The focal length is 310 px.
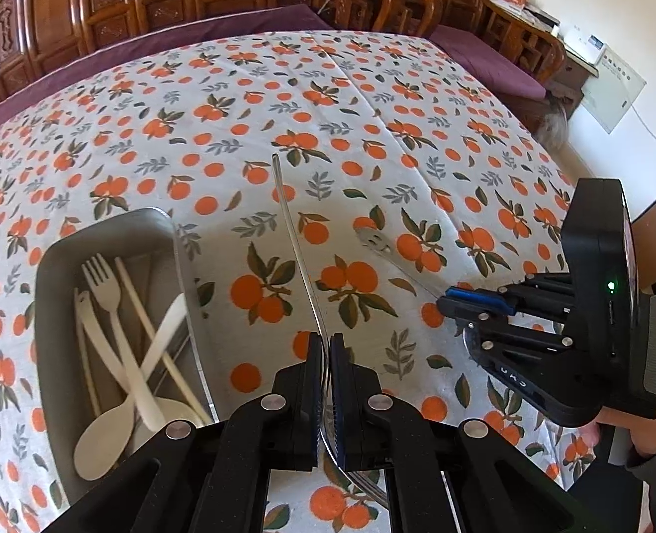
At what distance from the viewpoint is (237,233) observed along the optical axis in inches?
9.72

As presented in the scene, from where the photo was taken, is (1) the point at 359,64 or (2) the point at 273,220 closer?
(2) the point at 273,220

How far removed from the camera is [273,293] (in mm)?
228

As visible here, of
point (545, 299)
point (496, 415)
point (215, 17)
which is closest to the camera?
point (545, 299)

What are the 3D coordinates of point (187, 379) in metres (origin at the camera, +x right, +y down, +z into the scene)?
(-0.099, 0.079, 0.189)

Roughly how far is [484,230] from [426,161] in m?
0.103

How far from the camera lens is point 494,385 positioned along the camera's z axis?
0.213 metres

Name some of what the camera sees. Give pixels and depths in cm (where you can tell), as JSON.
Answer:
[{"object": "metal fork", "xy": [294, 236], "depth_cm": 24.8}, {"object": "purple bench", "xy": [481, 52], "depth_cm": 84.3}, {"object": "spoon handle", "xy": [376, 243], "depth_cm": 25.8}, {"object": "grey tray", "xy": [47, 325]}, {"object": "orange-print tablecloth", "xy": [376, 126], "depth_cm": 33.8}]

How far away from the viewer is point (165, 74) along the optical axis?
1.190 ft

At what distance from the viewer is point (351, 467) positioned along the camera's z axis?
0.068 meters

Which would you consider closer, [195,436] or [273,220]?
[195,436]

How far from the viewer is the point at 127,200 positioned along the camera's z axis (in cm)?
24.9

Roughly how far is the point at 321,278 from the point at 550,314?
0.590 ft

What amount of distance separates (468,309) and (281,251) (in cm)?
15.1

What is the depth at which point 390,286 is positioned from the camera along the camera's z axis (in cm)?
24.2

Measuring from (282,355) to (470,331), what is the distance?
13.3 centimetres

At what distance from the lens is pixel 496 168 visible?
13.43 inches

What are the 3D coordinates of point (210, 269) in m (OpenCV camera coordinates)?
(-0.092, 0.002, 0.229)
